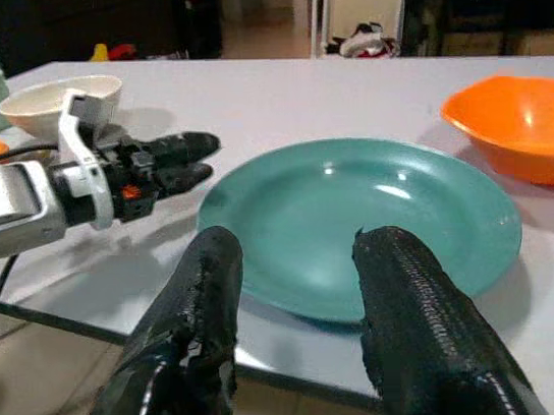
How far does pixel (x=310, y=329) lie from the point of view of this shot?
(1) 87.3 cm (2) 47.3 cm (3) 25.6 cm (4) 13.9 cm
(3) 25.6 cm
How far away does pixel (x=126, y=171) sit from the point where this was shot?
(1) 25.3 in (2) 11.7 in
(2) 11.7 in
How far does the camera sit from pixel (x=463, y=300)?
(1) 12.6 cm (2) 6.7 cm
(2) 6.7 cm
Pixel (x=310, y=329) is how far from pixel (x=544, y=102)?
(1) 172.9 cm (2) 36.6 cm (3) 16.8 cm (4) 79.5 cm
(2) 36.6 cm
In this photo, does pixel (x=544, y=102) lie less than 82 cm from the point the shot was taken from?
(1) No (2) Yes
(2) Yes
